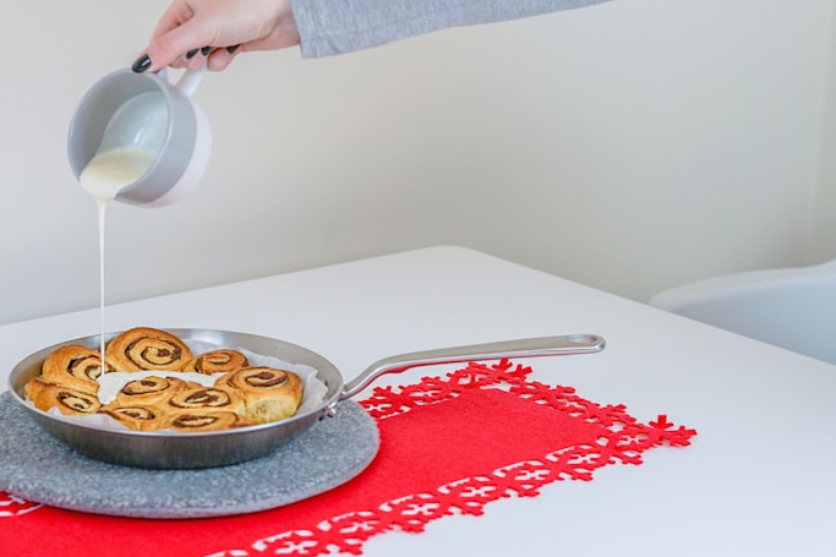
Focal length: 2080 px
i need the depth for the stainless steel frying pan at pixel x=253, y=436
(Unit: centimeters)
158.2 cm from the camera.
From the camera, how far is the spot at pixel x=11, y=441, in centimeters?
Around 167.0 cm.
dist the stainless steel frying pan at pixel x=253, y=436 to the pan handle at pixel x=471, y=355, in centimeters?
Around 23.7 cm, point to point.
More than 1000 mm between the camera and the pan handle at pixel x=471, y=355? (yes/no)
Yes
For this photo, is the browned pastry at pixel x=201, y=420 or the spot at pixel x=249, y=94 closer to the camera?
The browned pastry at pixel x=201, y=420 is the nearer one.
